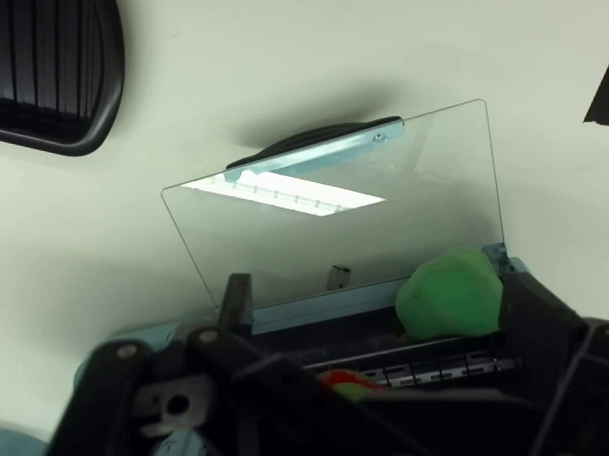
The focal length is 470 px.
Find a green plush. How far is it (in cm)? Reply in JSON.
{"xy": [450, 295], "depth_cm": 32.3}
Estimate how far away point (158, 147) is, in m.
0.396
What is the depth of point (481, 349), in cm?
41.2
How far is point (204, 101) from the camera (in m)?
0.373
